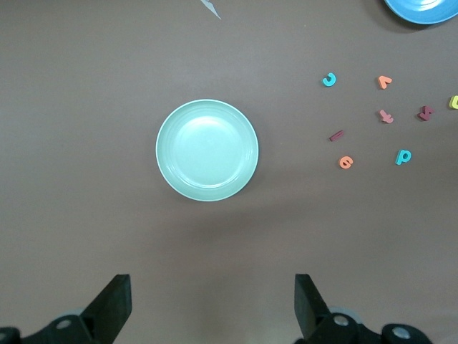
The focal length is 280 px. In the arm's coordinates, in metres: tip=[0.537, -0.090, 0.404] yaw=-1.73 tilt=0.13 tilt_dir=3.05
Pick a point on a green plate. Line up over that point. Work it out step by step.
Green plate: pixel (207, 150)
Where the gripper would land: (224, 162)
Offset right in the picture: about -0.031 m
Offset up in the picture: about 0.025 m
Picture right, in the arm's axes = (cos(yaw), sin(yaw)) = (cos(-1.73), sin(-1.73)) = (-0.159, -0.987)
Picture up, in the arm's axes = (-sin(yaw), cos(yaw)) = (0.987, -0.159)
Move = offset right * picture right + offset up * picture up = -0.031 * (-0.159, -0.987) + 0.025 * (0.987, -0.159) = (0.030, 0.027) m
New position = tip + move = (0.537, -0.090) + (0.030, 0.027) = (0.567, -0.063) m
Length of the move = sqrt(0.030^2 + 0.027^2) = 0.040 m
Lined up before the move (within 0.02 m)? 0.040 >= 0.02, so no
